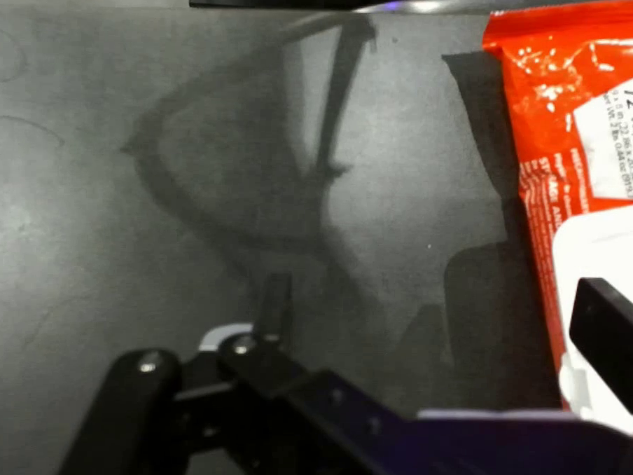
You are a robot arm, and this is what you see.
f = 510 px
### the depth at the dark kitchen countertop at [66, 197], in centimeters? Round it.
21 centimeters

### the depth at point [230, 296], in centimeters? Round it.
21 centimeters

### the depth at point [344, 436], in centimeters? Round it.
8 centimeters

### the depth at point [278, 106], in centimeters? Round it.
22 centimeters

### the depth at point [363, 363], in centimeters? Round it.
22 centimeters

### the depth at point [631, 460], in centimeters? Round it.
7 centimeters

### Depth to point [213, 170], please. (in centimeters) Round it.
21 centimeters

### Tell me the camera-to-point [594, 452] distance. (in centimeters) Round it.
8 centimeters

